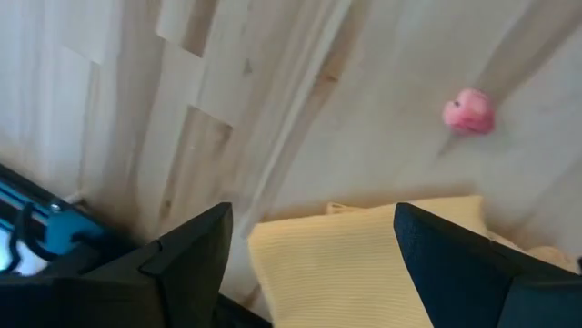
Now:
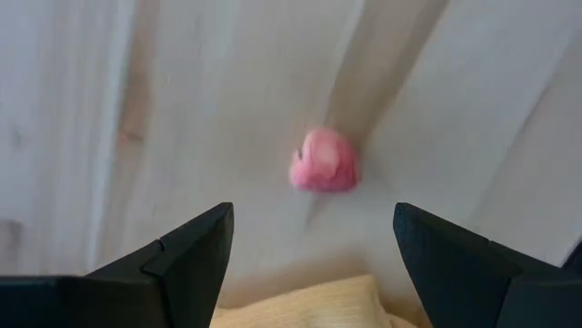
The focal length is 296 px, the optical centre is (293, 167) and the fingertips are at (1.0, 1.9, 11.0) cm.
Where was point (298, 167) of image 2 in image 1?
[453, 111]
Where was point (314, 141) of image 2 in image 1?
[470, 96]
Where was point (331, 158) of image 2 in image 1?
[480, 109]
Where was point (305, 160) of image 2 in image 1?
[462, 107]
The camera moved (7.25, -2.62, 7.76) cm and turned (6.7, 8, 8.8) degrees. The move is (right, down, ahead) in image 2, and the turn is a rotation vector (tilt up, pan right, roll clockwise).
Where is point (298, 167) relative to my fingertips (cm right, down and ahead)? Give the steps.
Same point in image 1: (453, 111)
Lens distortion: small
Corrected for the turn = (453, 111) rotated by (-6.7, -8, -8.8) degrees = (394, 130)
Parallax in x = 394 − 298 = 96 px
Pixels from centre = 394 − 293 = 101 px
Depth = (focal length × move right − pixels from centre × move ahead) ÷ parallax = (296 × 7.25 − 101 × 7.76) ÷ 96 = (2146 − 783.76) ÷ 96 = 1362.24 ÷ 96 = 14.2 cm
Right of the camera = (x − centre x) × depth ÷ focal length = (298 − 293) × 14.2 ÷ 296 = 0.2 cm
Down from the camera = (y − centre y) × depth ÷ focal length = (167 − 167) × 14.2 ÷ 296 = 0.0 cm
Offset = (right, down, depth) − fingertips = (0.2, 0.0, 14.2) − (1.0, 1.9, 11.0) = (-0.8, -1.9, 3.2) cm
Between the fingers? no
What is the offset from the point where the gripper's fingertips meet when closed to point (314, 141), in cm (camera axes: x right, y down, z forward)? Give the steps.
Same point in image 1: (470, 96)
Lens distortion: small
Corrected for the turn = (470, 96) rotated by (-6.7, -8, -8.8) degrees = (406, 114)
Parallax in x = 406 − 314 = 92 px
Pixels from centre = 406 − 293 = 113 px
Depth = (focal length × move right − pixels from centre × move ahead) ÷ parallax = (296 × 7.25 − 113 × 7.76) ÷ 92 = (2146 − 876.88) ÷ 92 = 1269.12 ÷ 92 = 13.8 cm
Right of the camera = (x − centre x) × depth ÷ focal length = (314 − 293) × 13.8 ÷ 296 = 1.0 cm
Down from the camera = (y − centre y) × depth ÷ focal length = (141 − 167) × 13.8 ÷ 296 = -1.2 cm
Offset = (right, down, depth) − fingertips = (1.0, -1.2, 13.8) − (1.0, 1.9, 11.0) = (0.0, -3.1, 2.8) cm
Between the fingers? no
